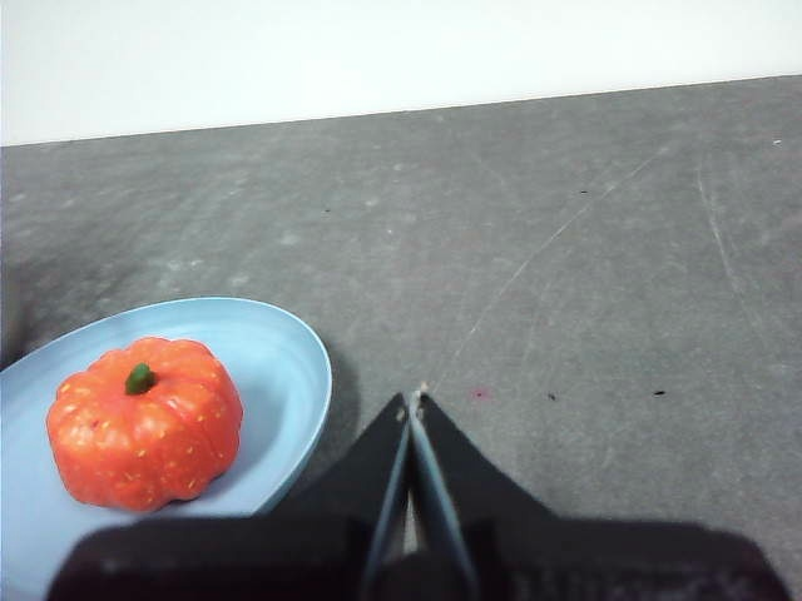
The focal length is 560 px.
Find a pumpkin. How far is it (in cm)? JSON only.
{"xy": [143, 425], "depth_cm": 23.2}
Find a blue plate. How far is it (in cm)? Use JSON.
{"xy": [273, 357], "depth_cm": 33.5}
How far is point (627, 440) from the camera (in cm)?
26.6
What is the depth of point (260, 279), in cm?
42.4
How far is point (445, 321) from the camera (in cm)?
35.7
